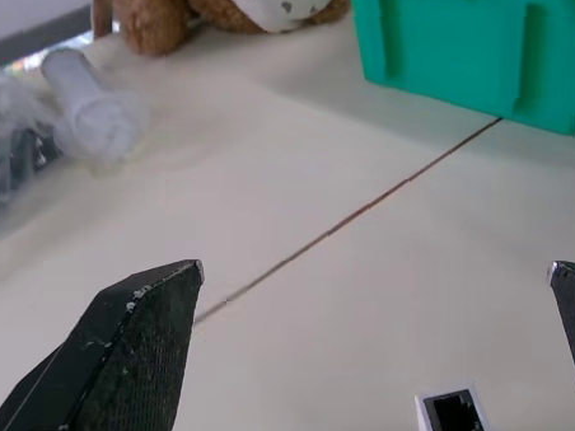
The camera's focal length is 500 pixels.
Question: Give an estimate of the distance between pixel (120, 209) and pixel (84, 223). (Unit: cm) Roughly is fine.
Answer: 2 centimetres

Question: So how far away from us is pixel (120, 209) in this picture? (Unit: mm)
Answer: 302 millimetres

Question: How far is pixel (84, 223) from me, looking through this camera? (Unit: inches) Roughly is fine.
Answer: 12 inches

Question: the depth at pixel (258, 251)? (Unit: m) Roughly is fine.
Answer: 0.25 metres

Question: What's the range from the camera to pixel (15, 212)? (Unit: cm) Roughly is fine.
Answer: 32 centimetres

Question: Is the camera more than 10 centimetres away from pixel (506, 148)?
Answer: Yes

